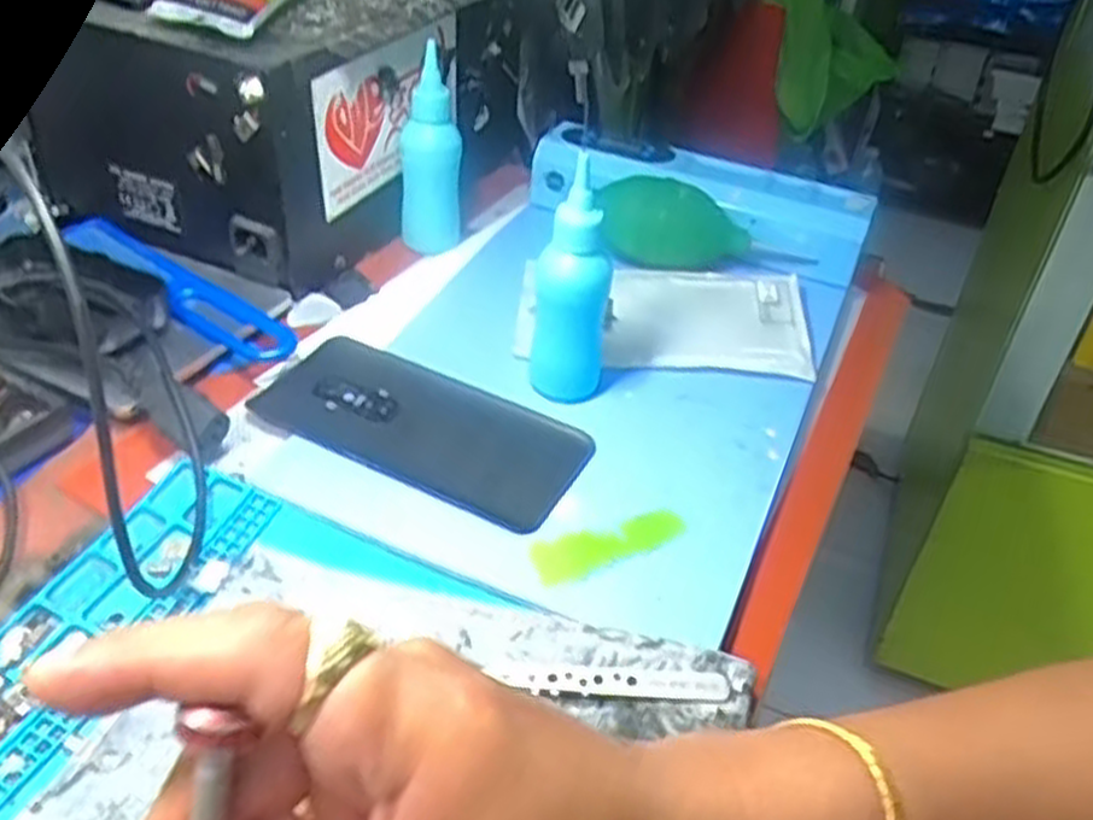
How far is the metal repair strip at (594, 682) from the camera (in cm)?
33.8
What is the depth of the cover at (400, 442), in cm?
44.2
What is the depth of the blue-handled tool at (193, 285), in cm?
50.0
